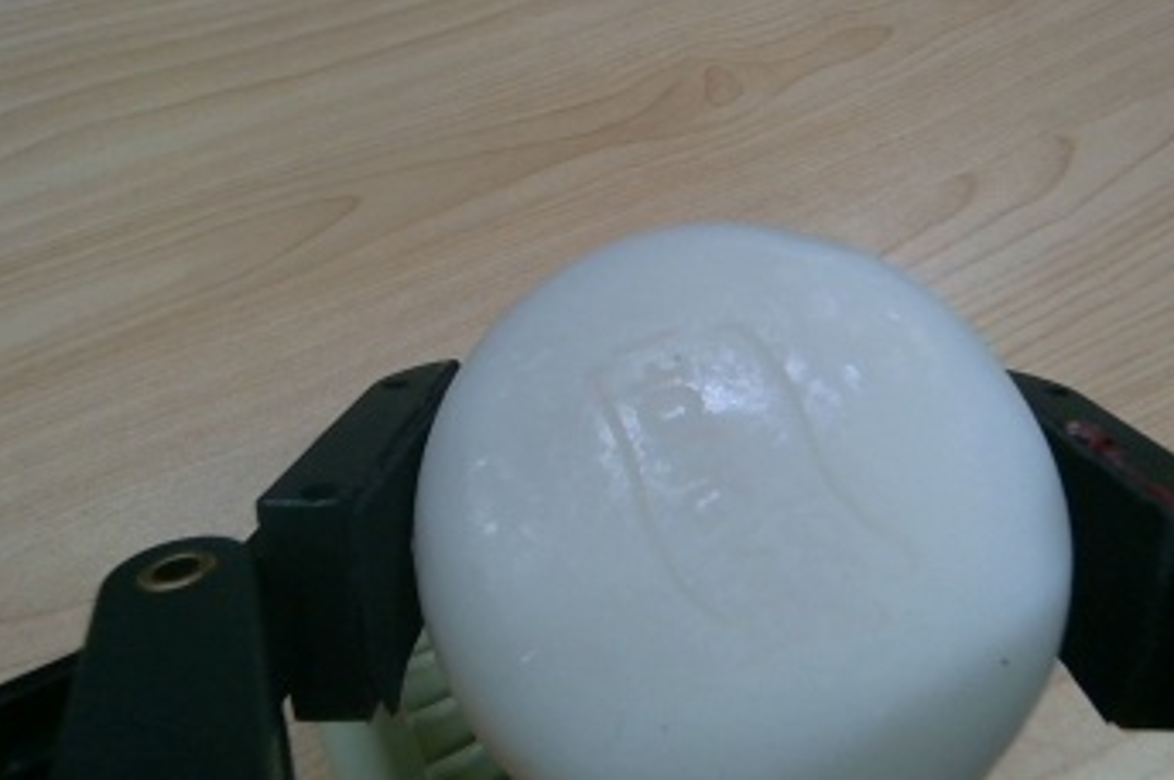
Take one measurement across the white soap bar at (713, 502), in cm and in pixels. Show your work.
Real size ≈ 6.2 cm
Edge pixels: (419, 502), (1062, 502)
Size in pixels = 1062 − 419 = 643 px
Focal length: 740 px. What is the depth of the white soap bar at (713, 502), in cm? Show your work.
Distance = focal length × real size / size in pixels = 740 × 6.2 / 643 = 7.1 cm
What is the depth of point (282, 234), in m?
0.184
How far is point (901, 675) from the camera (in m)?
0.062
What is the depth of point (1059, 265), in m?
0.188
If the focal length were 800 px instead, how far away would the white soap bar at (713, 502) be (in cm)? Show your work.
Distance = focal length × real size / size in pixels = 800 × 6.2 / 643 = 7.7 cm
